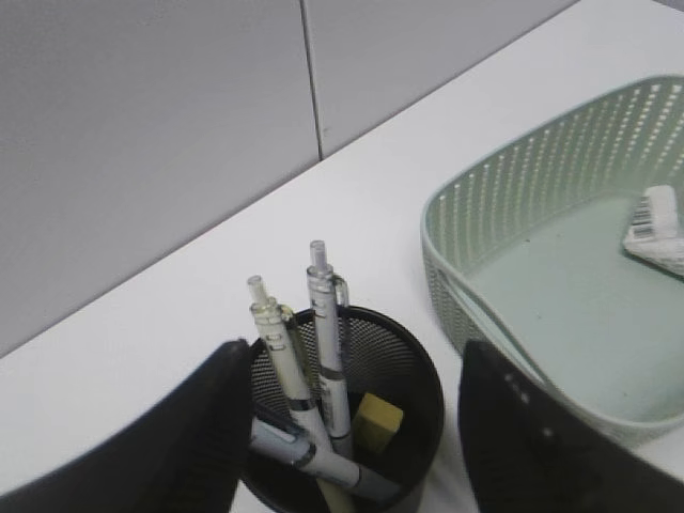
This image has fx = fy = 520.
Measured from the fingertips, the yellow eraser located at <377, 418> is 4.4 inches away.
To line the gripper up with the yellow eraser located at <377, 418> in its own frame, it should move 0.5 inches to the right and 3.0 inches down.
